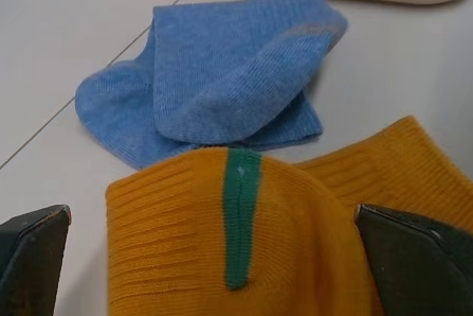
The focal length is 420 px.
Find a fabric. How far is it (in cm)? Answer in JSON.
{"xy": [224, 103], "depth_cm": 15.4}
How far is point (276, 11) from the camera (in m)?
0.20
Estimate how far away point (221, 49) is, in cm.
19.7
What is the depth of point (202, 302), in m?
0.11
